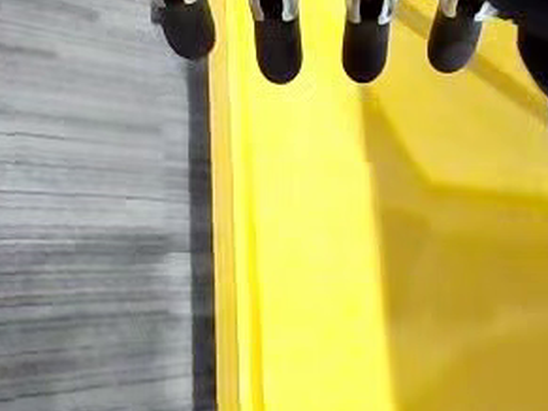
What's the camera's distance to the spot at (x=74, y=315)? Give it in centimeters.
Approx. 62.9 centimeters.
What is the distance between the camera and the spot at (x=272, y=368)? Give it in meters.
Approx. 0.457 meters.
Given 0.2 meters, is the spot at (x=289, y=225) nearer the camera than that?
No.
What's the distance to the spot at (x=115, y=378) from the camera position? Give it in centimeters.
Approx. 63.3 centimeters.
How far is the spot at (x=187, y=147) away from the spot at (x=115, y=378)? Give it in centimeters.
Approx. 25.1 centimeters.
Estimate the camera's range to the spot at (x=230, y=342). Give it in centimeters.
Approx. 46.7 centimeters.
